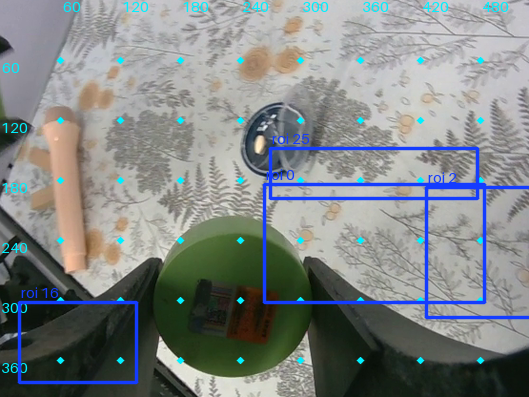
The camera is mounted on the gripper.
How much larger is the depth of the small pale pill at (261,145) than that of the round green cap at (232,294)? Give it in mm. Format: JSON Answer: {"value_mm": 296}
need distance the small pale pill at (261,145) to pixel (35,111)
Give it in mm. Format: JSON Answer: {"value_mm": 464}
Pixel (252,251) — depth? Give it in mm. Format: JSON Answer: {"value_mm": 116}
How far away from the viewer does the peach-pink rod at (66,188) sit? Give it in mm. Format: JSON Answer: {"value_mm": 530}
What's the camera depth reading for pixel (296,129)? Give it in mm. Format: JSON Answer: {"value_mm": 401}
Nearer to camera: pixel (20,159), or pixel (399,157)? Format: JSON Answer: {"value": "pixel (399,157)"}
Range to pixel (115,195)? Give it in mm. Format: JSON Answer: {"value_mm": 520}
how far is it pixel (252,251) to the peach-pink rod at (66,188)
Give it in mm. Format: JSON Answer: {"value_mm": 489}
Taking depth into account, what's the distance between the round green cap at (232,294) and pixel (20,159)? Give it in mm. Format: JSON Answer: {"value_mm": 666}
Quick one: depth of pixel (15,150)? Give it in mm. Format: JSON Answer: {"value_mm": 703}
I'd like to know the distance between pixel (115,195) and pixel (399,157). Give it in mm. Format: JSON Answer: {"value_mm": 347}
